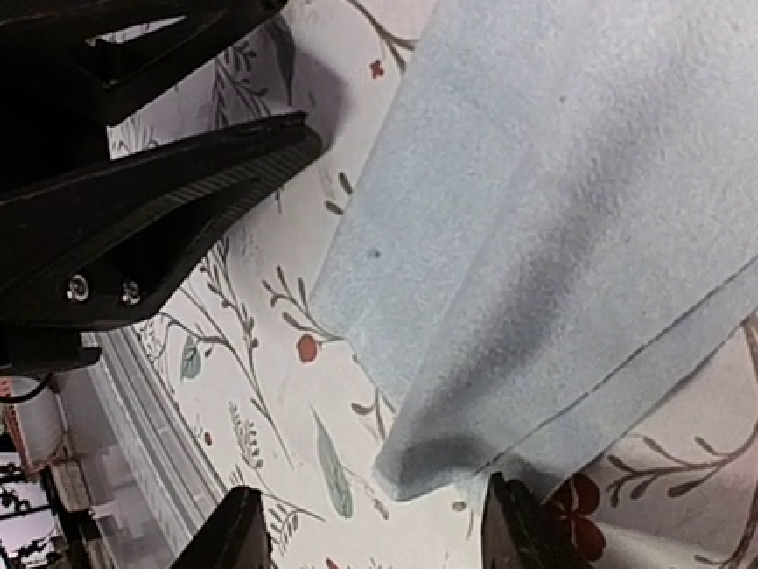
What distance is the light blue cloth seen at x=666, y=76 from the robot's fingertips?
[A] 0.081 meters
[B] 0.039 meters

A

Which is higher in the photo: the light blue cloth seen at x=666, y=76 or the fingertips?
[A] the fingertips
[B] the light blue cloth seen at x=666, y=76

B

